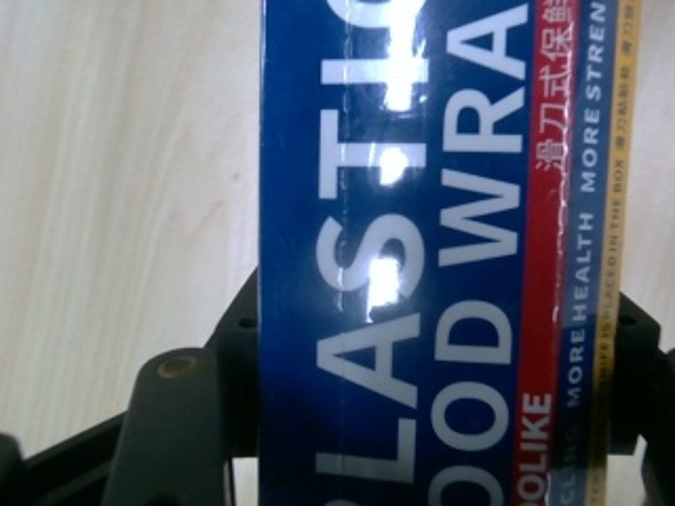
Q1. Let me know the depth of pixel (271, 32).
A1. Depth: 2.6 inches.

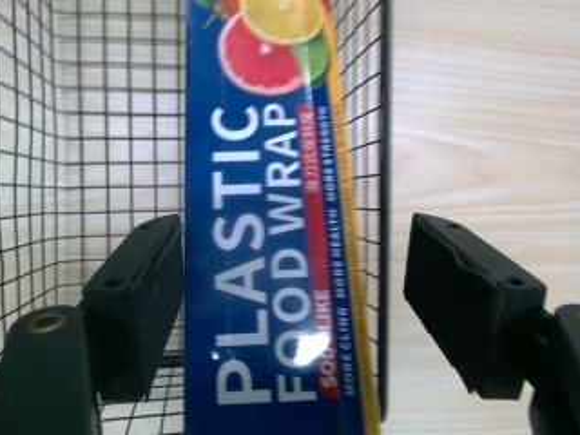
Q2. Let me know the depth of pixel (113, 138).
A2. Depth: 7.8 inches.

